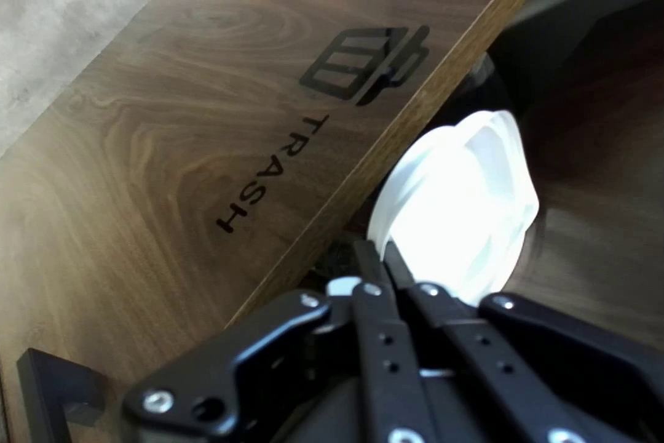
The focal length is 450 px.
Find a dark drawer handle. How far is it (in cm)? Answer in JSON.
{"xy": [58, 393], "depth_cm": 19.5}
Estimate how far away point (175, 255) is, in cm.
24.6
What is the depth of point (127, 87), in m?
0.45
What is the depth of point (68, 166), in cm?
41.8
